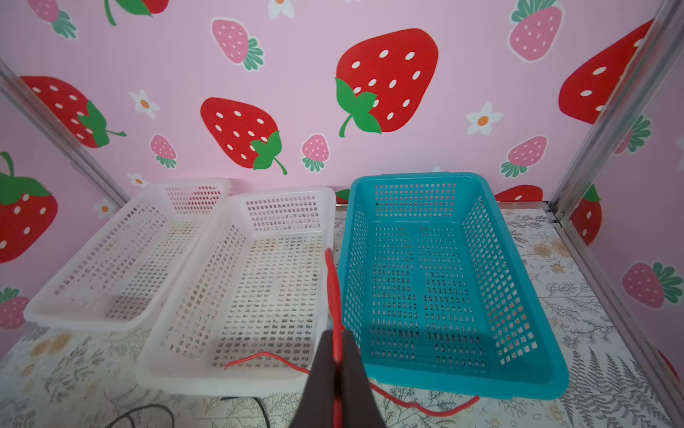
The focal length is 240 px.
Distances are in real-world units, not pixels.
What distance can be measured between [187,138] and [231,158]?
0.360 ft

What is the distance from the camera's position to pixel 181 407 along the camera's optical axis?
0.376m

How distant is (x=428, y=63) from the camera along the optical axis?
0.411m

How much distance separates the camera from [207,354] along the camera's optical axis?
0.416 m

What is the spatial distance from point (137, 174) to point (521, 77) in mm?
939

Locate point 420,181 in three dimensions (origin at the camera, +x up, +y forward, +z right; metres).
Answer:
(0.052, 0.496, 0.172)

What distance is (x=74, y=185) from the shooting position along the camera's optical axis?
650 mm

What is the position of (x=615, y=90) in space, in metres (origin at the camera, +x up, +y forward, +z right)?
(0.182, 0.394, 0.459)

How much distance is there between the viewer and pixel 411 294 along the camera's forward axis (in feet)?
1.423

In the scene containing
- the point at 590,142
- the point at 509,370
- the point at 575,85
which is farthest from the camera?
the point at 590,142

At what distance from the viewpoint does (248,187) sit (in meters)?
0.662

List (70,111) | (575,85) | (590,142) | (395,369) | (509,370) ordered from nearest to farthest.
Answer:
(395,369) → (509,370) → (575,85) → (590,142) → (70,111)

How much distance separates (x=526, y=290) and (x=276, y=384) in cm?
33.3

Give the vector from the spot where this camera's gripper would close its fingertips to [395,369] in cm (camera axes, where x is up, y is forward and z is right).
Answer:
(-12.4, 18.2, 6.8)

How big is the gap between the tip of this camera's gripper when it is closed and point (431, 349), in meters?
0.350

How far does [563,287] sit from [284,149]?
0.594m

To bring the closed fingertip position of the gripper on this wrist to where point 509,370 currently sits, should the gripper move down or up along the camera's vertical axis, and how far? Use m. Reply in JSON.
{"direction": "down", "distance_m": 0.151}

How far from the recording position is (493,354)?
351mm

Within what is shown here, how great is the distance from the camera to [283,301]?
18.16 inches

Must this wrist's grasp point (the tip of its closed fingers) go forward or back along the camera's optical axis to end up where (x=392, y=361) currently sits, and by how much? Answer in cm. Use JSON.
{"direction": "forward", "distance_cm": 27.4}

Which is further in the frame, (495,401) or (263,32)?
(263,32)

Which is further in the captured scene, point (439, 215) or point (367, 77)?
point (439, 215)

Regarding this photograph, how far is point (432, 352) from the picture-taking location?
14.52 inches

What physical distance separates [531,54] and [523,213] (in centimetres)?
29.5

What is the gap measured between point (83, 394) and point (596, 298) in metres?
0.890

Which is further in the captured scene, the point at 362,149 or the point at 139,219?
the point at 139,219

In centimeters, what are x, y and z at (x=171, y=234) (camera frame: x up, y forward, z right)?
(-6.5, 64.3, -44.7)
